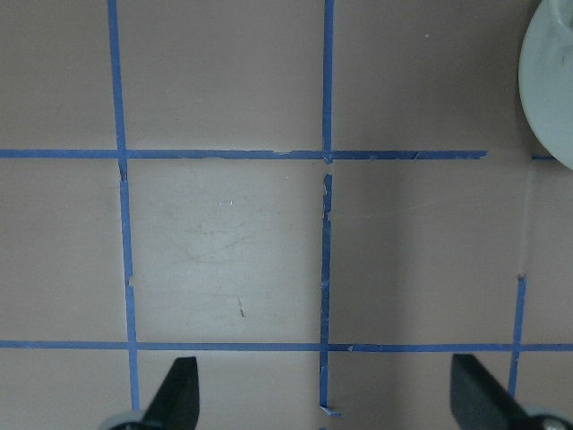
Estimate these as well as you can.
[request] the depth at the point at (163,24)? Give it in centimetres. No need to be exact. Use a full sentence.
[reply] The range from the camera to the point at (163,24) is 46 centimetres.
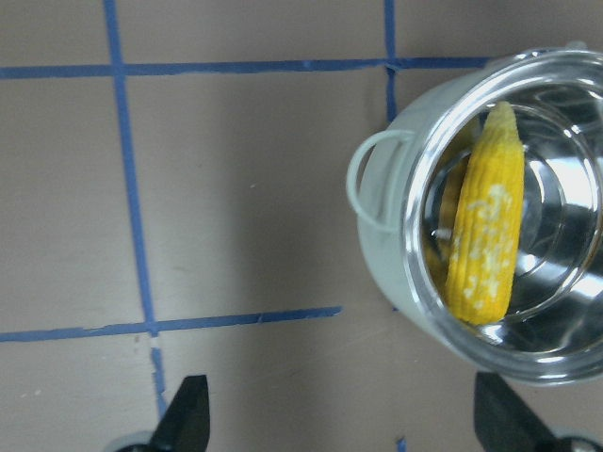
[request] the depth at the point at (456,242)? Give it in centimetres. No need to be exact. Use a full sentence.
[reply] The range from the camera to the point at (456,242) is 37 centimetres.
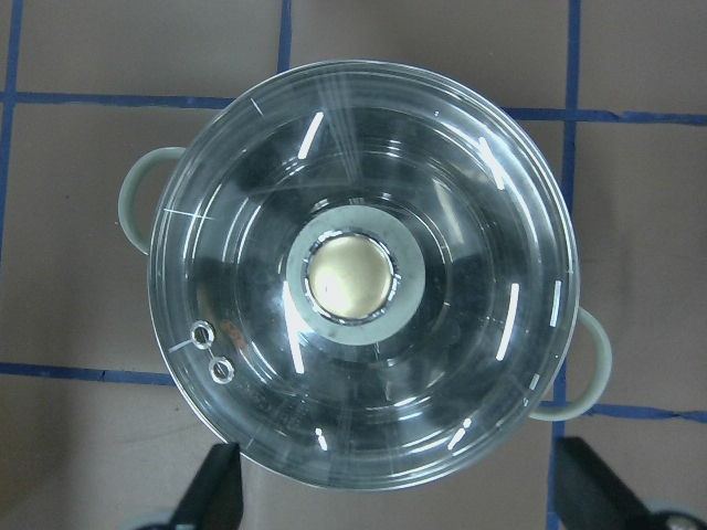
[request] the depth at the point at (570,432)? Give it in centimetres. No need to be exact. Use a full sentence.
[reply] The range from the camera to the point at (570,432) is 41 centimetres.
